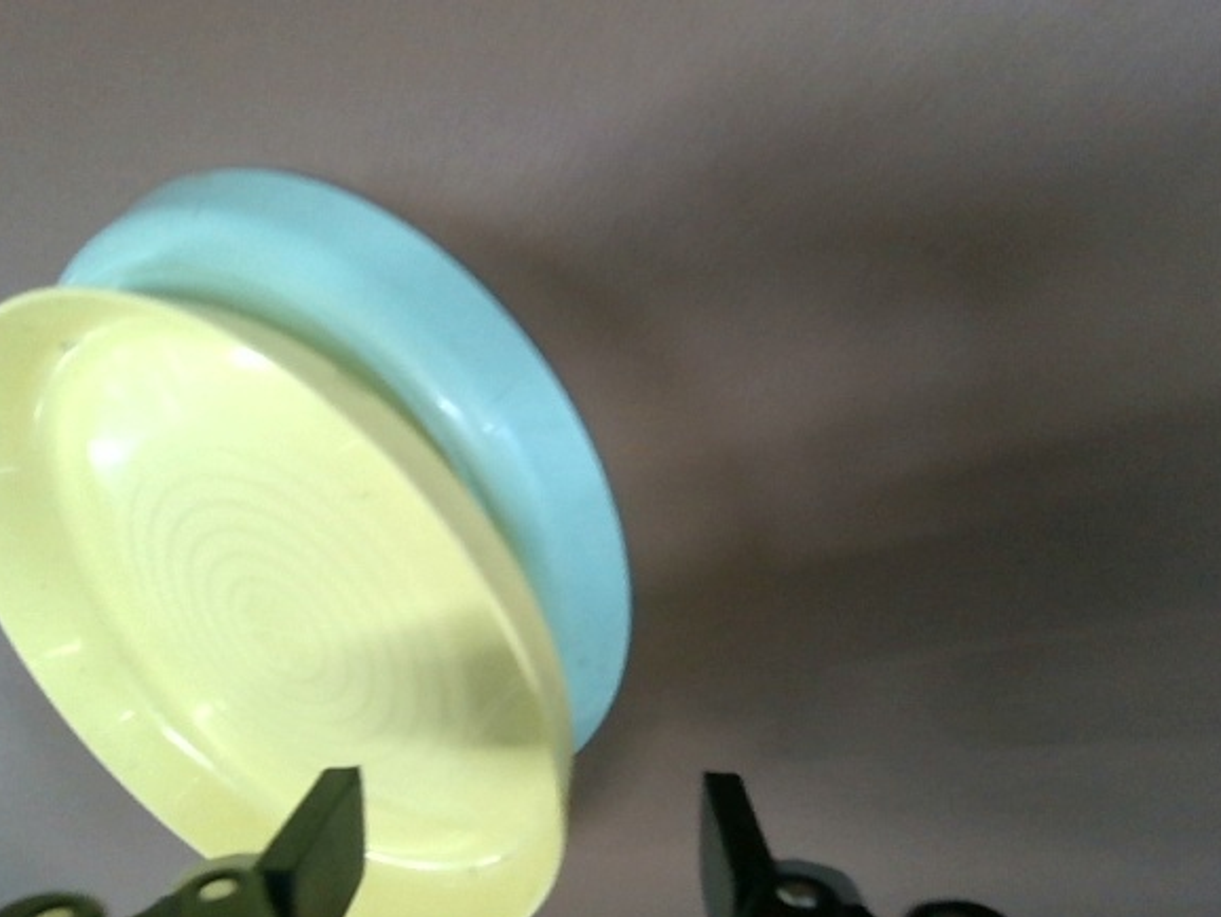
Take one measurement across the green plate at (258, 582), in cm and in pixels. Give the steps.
Actual size ≈ 18.1 cm
Opposite edges: (12, 299), (526, 916)
Size in pixels = sqrt((526 - 12)^2 + (916 - 299)^2) = 803 px
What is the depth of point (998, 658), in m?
0.157
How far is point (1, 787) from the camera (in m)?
0.408
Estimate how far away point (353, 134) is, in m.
0.169
